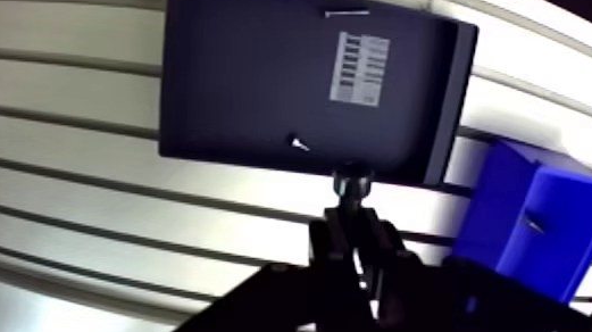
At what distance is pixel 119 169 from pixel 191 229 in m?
0.078

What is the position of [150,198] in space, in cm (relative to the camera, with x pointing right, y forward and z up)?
(-11.9, 34.4, -2.6)

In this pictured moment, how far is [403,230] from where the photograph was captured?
36.6 centimetres

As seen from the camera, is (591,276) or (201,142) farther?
(591,276)

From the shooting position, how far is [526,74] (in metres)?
0.313

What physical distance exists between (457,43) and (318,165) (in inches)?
5.26

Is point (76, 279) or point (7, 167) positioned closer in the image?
point (7, 167)

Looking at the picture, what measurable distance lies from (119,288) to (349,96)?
27.4 centimetres

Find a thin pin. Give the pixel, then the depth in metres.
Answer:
[344,13], 0.283 metres

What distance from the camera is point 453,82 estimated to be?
28.7 cm

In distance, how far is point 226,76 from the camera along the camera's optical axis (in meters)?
0.303

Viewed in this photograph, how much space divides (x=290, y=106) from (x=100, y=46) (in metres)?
0.150

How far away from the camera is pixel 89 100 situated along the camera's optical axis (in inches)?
12.22

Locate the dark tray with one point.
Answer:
(247, 77)

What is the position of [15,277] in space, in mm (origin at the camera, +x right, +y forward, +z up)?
(-284, 366, -112)

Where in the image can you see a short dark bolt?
(352, 181)

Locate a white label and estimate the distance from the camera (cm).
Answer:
(360, 66), 30.3 cm

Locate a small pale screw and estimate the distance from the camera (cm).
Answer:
[297, 142], 31.8 cm

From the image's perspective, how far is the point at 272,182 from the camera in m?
0.342

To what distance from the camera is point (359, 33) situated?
29.4cm

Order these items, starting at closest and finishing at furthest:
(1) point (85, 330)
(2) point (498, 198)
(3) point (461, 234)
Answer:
(2) point (498, 198)
(3) point (461, 234)
(1) point (85, 330)

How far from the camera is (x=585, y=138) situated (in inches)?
13.27

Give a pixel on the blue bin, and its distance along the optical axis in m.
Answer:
(555, 215), 0.348 m
